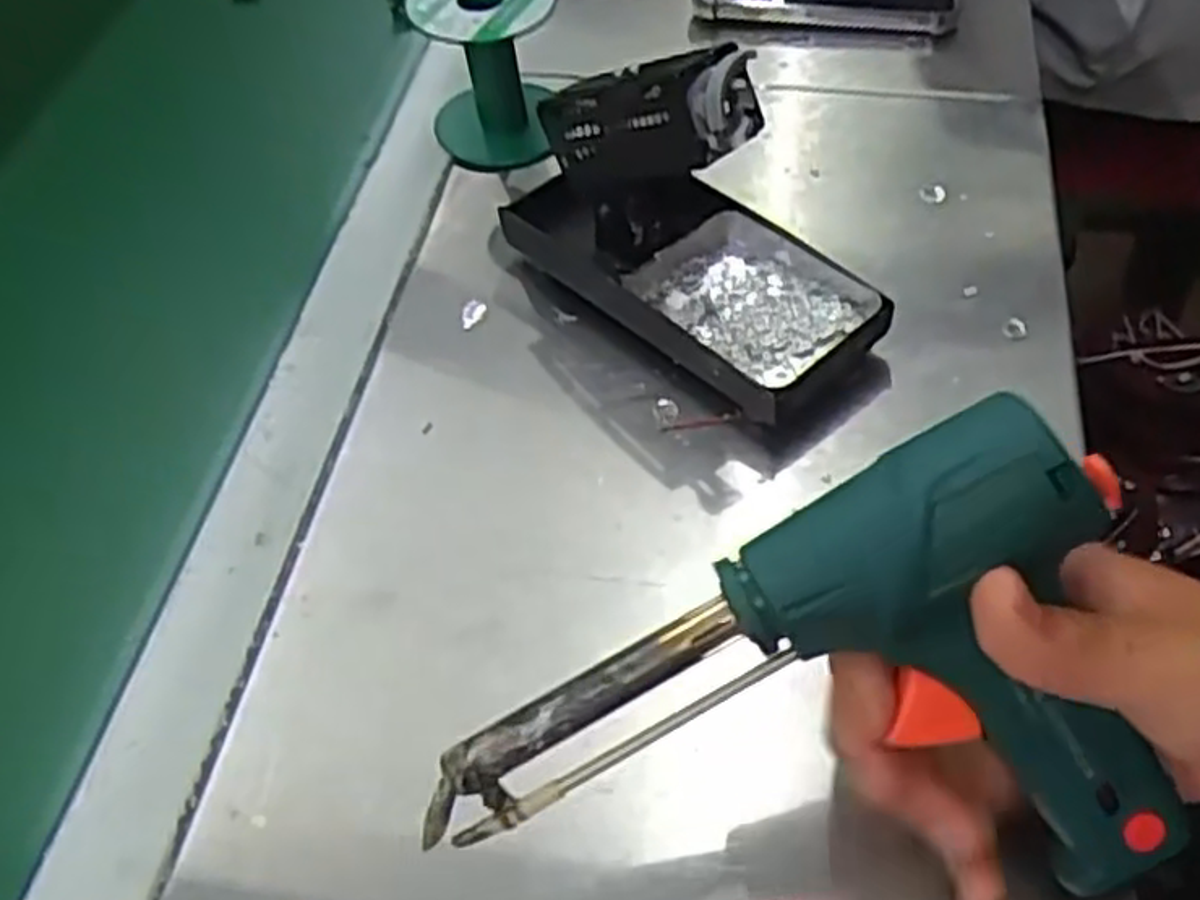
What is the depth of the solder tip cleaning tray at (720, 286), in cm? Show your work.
Edges: (556, 176), (844, 381)
Physical size: about 15.3 cm
Size in pixels = sqrt((844 - 556)^2 + (381 - 176)^2) = 354 px
Focal length: about 1040 px
Distance from the camera = focal length * physical size / size in pixels = 1040 * 15.3 / 354 = 44.9 cm
